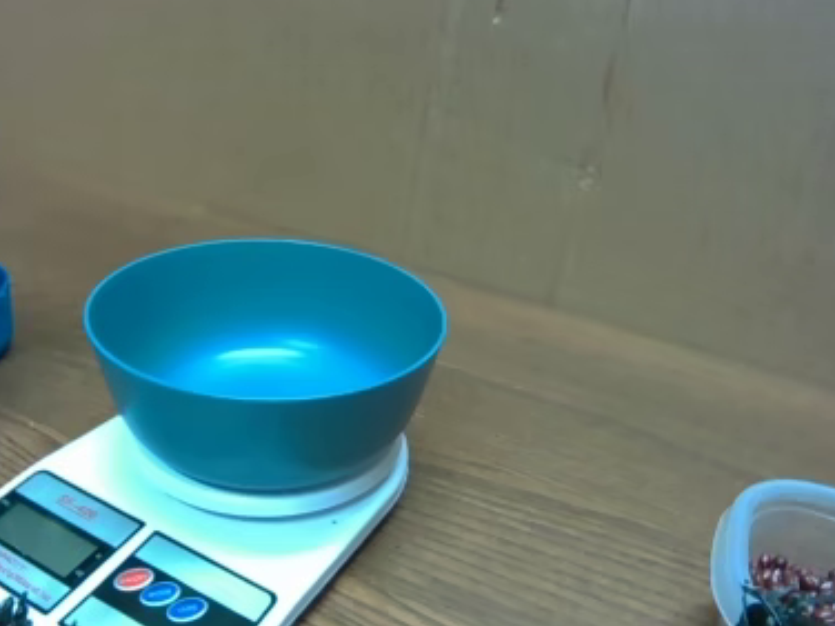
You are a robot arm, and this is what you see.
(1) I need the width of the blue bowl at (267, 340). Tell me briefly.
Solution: For the blue bowl at (267, 340), the width is 14 centimetres.
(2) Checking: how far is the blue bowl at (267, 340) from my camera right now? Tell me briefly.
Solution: Along the camera's viewing axis, the blue bowl at (267, 340) is 42 centimetres out.
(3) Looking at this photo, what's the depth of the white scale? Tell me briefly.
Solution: The white scale appears at a camera distance of 30 centimetres.
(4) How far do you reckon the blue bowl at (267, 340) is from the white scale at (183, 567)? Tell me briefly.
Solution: Between the blue bowl at (267, 340) and the white scale at (183, 567), the distance is 15 centimetres.
